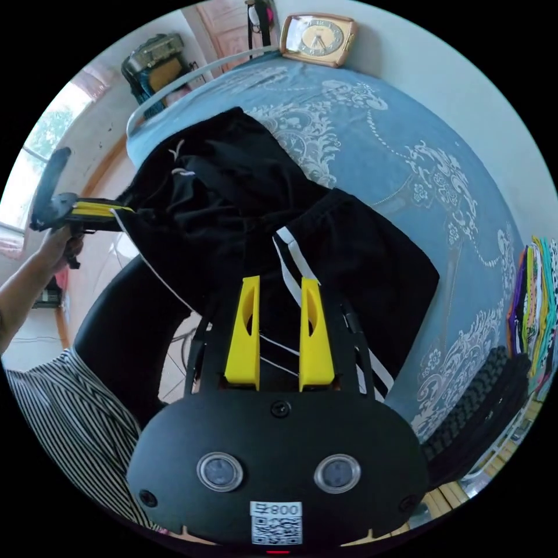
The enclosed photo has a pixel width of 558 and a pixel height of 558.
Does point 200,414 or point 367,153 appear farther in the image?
point 367,153

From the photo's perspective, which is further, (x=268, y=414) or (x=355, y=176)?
(x=355, y=176)

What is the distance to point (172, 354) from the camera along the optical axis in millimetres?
1045

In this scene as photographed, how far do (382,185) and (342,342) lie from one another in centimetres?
41.6

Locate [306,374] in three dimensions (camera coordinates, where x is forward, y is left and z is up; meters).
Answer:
(0.061, -0.011, -0.037)

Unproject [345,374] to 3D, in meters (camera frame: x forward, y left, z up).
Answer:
(0.060, -0.028, -0.039)

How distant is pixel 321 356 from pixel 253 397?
3.5 centimetres

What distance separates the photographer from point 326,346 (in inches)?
2.82

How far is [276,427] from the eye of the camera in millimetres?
39

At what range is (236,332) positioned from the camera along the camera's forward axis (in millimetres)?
76

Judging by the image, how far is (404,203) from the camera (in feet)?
0.964

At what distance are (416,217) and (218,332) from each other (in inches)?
17.59

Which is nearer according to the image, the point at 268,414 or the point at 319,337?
the point at 268,414

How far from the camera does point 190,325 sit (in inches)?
41.15

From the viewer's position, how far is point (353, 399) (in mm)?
46

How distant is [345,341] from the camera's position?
0.244ft
